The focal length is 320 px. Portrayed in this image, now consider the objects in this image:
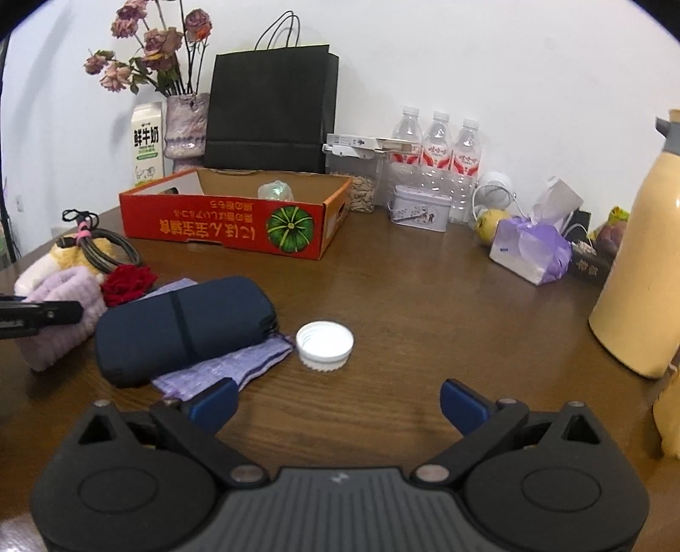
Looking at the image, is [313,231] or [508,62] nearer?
[313,231]

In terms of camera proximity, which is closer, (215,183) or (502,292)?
(502,292)

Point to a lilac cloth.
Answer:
(225, 370)

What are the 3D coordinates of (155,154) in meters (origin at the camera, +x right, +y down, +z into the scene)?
(-0.409, -0.336, 0.548)

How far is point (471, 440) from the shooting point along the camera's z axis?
0.067 metres

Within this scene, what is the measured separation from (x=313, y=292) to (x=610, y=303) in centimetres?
34.6

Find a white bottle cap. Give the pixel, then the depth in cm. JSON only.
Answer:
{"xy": [325, 340], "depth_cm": 22.7}

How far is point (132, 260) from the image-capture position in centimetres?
31.1

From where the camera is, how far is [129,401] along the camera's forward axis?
0.171 m

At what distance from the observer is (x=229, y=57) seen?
0.455 meters

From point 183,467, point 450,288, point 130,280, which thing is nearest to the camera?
point 183,467

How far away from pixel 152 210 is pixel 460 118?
0.595 metres

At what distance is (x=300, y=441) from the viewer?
17.2 centimetres

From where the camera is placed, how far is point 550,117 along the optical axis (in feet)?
1.565

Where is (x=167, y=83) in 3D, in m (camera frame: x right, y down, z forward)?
(-0.382, -0.490, 0.484)

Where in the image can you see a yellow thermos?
[638,263]

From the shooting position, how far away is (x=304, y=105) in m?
0.483

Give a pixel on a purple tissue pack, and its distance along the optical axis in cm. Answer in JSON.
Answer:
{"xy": [531, 251], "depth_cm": 39.3}

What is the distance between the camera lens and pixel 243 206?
0.351m

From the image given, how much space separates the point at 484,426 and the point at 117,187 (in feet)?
3.598

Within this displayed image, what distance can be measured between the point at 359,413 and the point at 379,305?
0.135 meters
